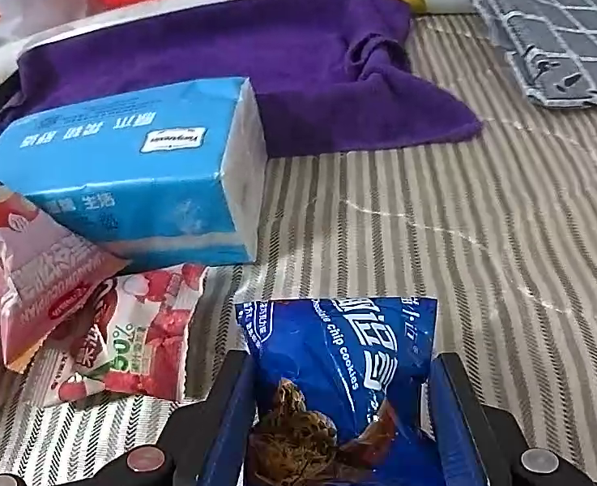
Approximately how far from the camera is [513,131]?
0.886 feet

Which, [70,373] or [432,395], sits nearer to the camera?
[432,395]

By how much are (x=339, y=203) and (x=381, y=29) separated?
0.535 feet

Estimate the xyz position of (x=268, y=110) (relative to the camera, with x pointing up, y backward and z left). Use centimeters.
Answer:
(7.1, -26.4, 1.7)

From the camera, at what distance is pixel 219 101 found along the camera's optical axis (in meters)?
0.222

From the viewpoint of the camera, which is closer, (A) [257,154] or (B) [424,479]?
(B) [424,479]

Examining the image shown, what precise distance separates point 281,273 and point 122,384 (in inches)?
3.36

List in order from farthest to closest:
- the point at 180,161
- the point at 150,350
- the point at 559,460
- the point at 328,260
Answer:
the point at 328,260 > the point at 180,161 > the point at 150,350 > the point at 559,460

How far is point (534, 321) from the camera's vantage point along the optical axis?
179 millimetres

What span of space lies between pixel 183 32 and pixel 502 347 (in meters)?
0.388

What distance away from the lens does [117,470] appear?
0.075m

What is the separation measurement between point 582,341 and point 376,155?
0.493 feet

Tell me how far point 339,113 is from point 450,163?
0.066 metres

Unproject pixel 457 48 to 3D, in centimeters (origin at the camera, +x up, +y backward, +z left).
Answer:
(15.7, -36.6, -12.5)

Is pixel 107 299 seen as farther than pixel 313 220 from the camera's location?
No

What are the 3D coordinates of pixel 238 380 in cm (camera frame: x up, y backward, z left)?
(-3.0, -10.5, 1.3)

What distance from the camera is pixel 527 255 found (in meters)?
0.204

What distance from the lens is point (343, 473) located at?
0.103 m

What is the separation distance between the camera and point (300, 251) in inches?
8.95

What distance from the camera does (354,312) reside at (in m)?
0.119

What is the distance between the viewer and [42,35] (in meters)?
0.450

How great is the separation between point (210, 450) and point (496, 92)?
0.302 m

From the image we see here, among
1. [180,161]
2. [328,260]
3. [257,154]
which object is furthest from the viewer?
[257,154]
